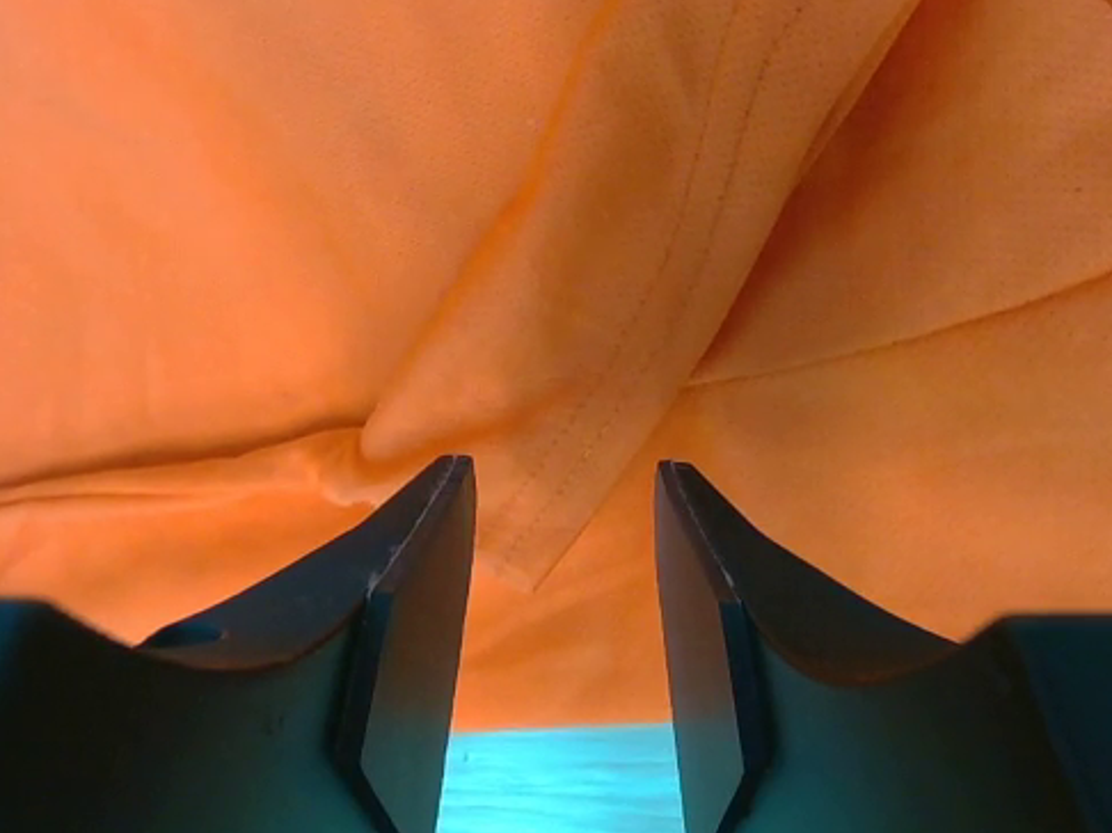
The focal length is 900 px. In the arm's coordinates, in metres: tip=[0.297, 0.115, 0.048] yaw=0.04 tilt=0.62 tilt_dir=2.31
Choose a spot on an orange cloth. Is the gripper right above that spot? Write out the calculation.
Orange cloth: at (843, 168)
Spot straight below the gripper: (614, 423)
Error right in the picture ≈ 0.034 m
Error up in the picture ≈ 0.050 m
Picture right, in the arm's axes = (cos(yaw), sin(yaw)) = (cos(0.04), sin(0.04)) = (0.999, 0.040)
Picture up, in the arm's axes = (-sin(yaw), cos(yaw)) = (-0.040, 0.999)
Move = error right × picture right + error up × picture up = 0.034 × (0.999, 0.040) + 0.050 × (-0.040, 0.999) = (0.032, 0.051) m
New position = tip + move = (0.297, 0.115) + (0.032, 0.051) = (0.329, 0.166) m
Length of the move = √(0.032² + 0.051²) = 0.060 m
Lined up (within 0.02 m)? 0.060 ≥ 0.02, so no
